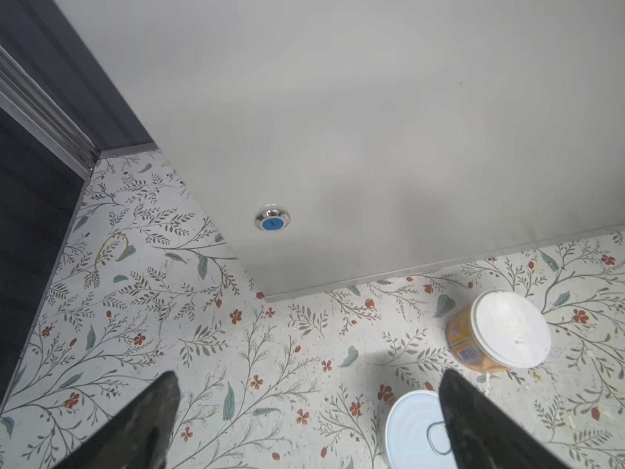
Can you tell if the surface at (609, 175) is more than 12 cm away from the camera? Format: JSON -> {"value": true}
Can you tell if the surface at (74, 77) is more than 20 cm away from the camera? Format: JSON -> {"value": true}
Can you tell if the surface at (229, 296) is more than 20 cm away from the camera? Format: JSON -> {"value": true}
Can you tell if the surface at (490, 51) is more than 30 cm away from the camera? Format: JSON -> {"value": false}
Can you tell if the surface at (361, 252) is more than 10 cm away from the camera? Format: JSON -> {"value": true}
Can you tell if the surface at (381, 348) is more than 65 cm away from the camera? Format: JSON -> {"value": false}
